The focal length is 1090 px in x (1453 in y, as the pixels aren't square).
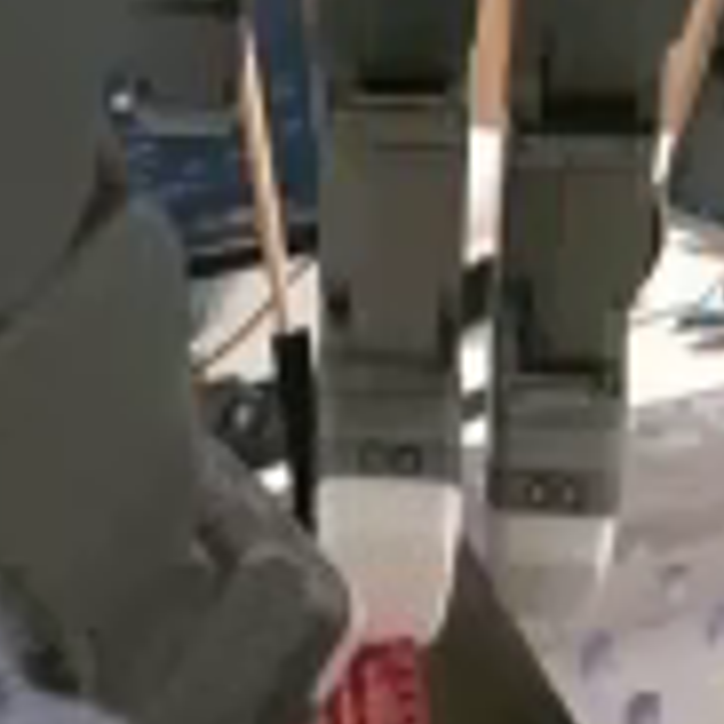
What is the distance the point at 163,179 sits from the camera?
989mm

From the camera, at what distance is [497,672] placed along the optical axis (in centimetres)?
18.6

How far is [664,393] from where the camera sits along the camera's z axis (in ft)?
2.24

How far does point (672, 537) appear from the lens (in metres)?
0.26

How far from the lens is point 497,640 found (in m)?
0.20

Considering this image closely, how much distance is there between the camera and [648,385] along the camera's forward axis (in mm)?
701

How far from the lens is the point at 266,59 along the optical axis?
985mm

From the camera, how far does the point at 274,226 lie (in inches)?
10.91
